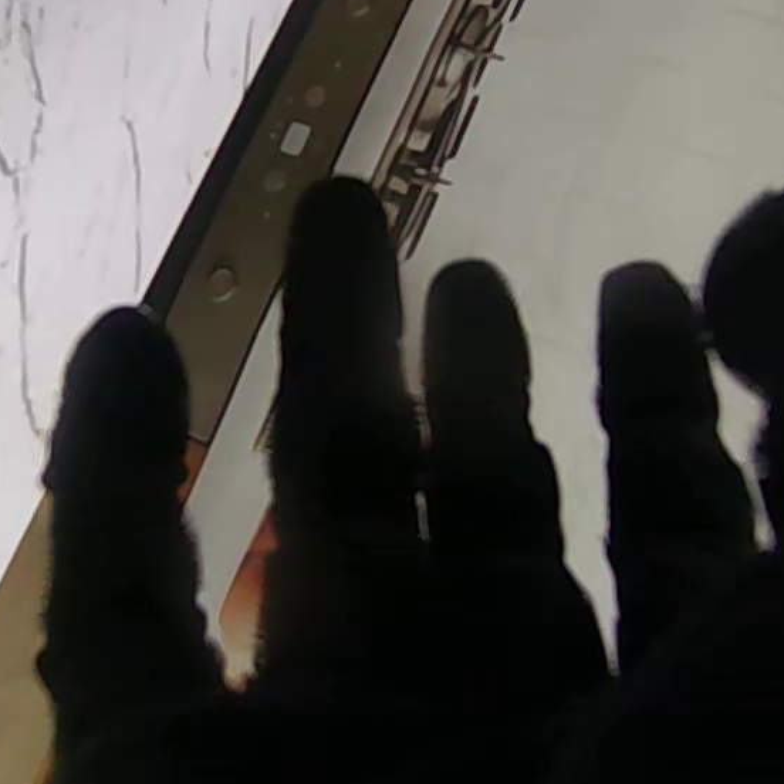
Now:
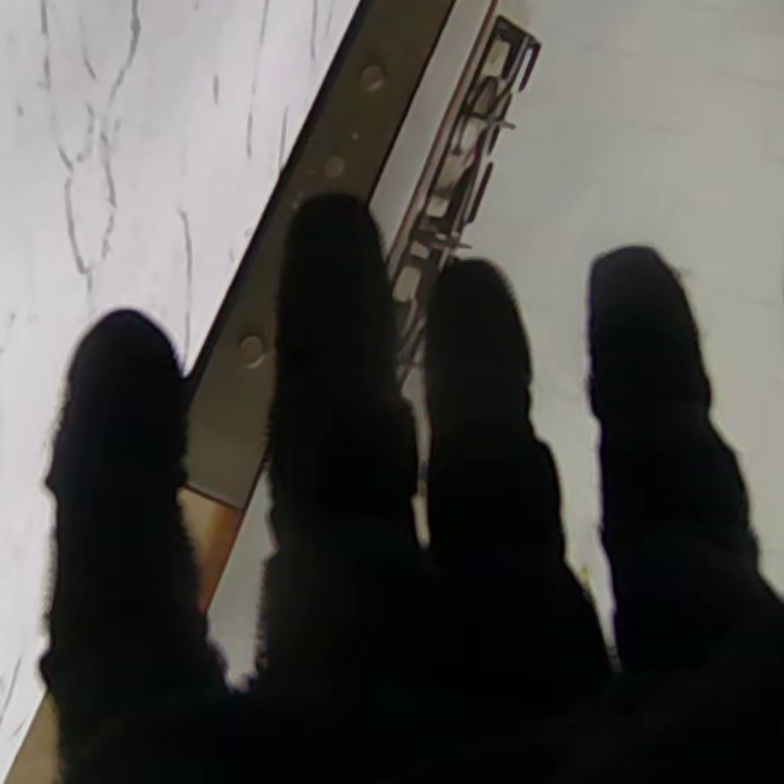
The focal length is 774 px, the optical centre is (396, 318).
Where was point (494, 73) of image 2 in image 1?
[486, 1]
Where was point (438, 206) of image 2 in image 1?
[419, 140]
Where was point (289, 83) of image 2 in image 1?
out of view
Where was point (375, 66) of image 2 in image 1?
out of view
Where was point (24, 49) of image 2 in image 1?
out of view
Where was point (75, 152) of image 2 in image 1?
out of view
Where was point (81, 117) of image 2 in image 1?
[1, 1]
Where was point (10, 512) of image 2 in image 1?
out of view
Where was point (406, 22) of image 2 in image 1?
out of view
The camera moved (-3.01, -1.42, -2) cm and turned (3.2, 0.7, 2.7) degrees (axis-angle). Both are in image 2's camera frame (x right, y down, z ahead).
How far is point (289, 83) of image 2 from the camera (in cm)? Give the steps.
Same point in image 1: out of view, so can't triangulate
Depth by eye: about 47.6 cm
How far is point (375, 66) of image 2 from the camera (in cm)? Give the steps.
Same point in image 1: out of view, so can't triangulate
Depth by eye: about 62.0 cm
